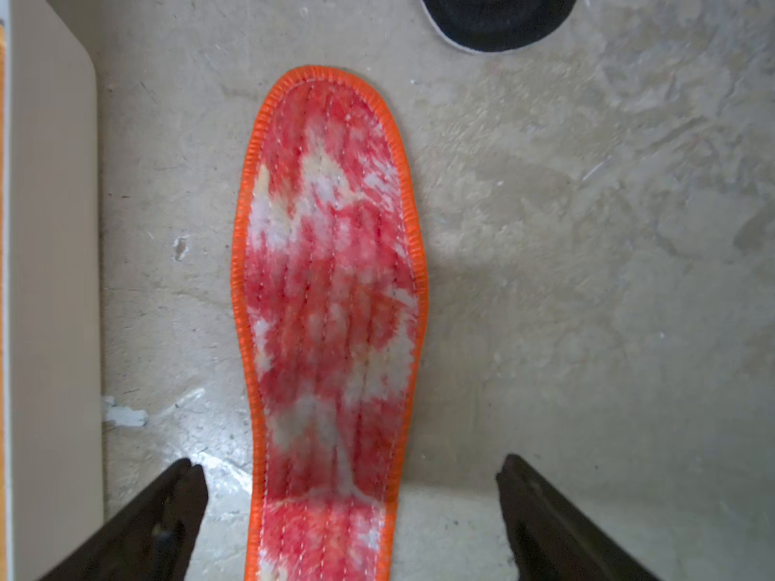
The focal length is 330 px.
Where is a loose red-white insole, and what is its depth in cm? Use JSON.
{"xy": [331, 301], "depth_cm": 12.3}
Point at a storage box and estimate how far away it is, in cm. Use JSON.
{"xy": [53, 252], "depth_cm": 10.9}
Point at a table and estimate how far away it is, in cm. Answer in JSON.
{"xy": [587, 252], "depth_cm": 12.6}
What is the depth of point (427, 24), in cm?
13.0
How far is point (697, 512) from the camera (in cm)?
12.2
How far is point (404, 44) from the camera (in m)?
0.131
